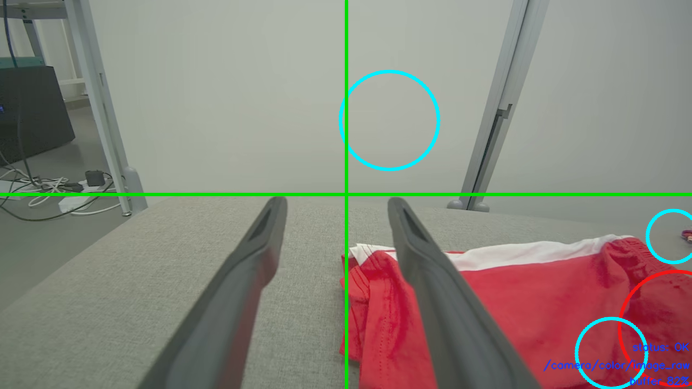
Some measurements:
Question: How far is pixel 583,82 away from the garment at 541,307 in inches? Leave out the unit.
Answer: 23.6

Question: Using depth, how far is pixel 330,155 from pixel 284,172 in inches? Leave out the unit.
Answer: 5.5

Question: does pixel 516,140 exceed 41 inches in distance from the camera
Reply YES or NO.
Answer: NO

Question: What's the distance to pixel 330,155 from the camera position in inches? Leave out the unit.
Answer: 27.2

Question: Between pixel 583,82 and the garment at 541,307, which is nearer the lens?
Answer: garment at 541,307

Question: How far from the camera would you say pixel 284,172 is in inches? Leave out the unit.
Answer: 28.5

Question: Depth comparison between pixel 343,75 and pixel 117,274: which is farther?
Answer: pixel 343,75

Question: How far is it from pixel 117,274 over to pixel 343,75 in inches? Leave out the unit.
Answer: 21.1

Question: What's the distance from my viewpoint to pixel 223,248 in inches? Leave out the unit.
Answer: 11.7

